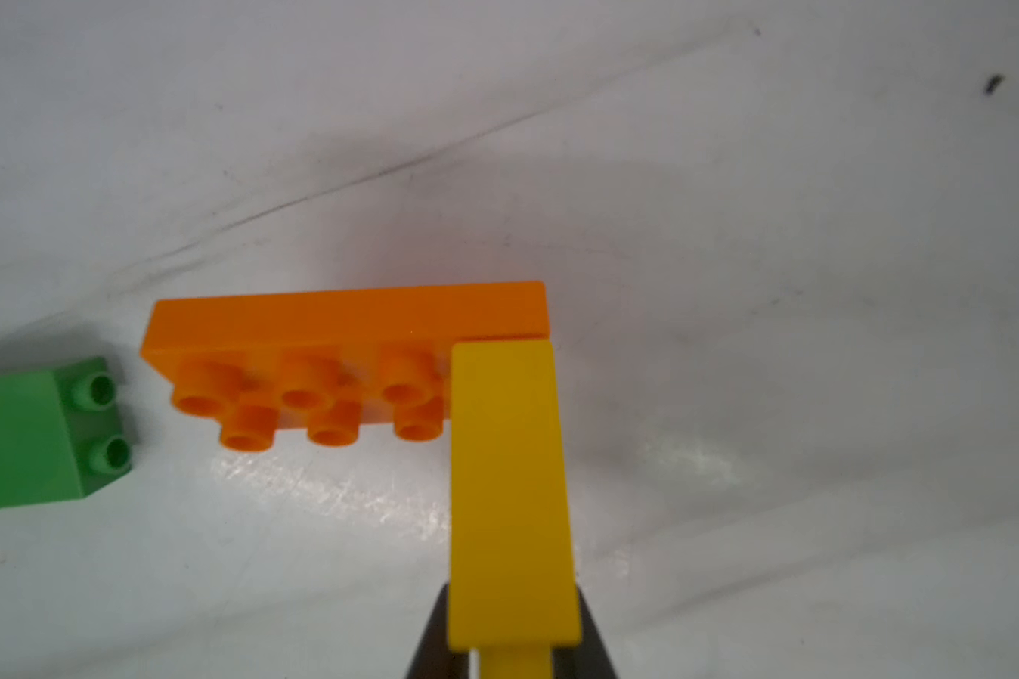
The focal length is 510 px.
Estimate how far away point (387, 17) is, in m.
0.120
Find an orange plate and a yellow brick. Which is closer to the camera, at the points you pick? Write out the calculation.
Orange plate: at (325, 361), depth ≈ 8.8 cm
Yellow brick: at (512, 563), depth ≈ 6.7 cm
Depths: 6.7 < 8.8
Closer to the camera: yellow brick
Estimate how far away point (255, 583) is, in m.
0.143
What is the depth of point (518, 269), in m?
0.127
